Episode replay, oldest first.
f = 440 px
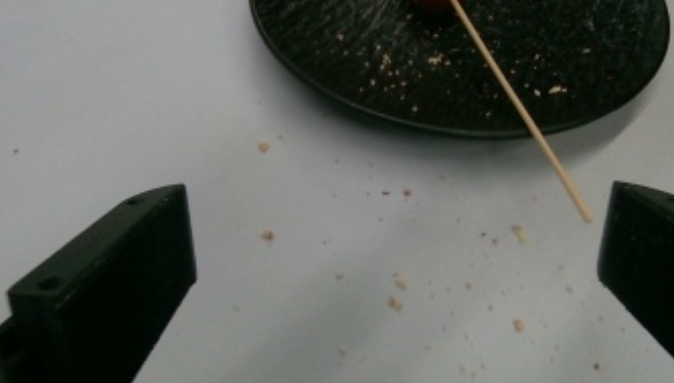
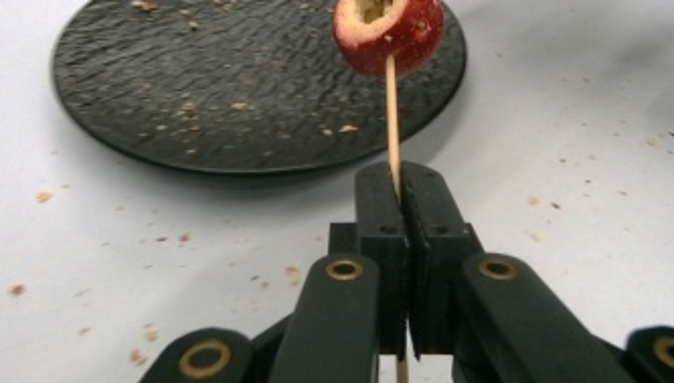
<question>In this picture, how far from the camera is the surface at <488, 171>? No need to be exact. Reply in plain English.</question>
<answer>Looks like 8 inches.</answer>
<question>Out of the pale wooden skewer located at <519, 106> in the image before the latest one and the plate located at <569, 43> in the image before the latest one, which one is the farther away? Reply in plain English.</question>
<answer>The plate, by depth.</answer>
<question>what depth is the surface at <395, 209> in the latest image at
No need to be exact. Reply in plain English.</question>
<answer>3 inches or so.</answer>
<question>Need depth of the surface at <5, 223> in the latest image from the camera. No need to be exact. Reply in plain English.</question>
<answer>Depth: 7 inches.</answer>
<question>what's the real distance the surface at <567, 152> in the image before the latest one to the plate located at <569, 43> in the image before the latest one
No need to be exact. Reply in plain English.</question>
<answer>My estimate is 2 inches.</answer>
